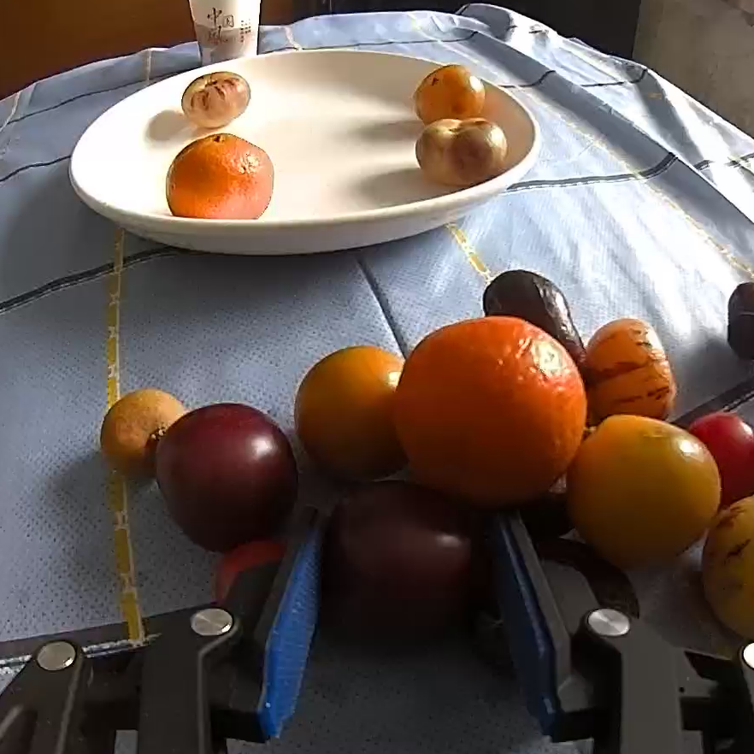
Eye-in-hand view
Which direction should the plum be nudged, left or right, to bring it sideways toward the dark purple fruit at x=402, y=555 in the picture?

right

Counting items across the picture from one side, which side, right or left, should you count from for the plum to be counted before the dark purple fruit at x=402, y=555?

left

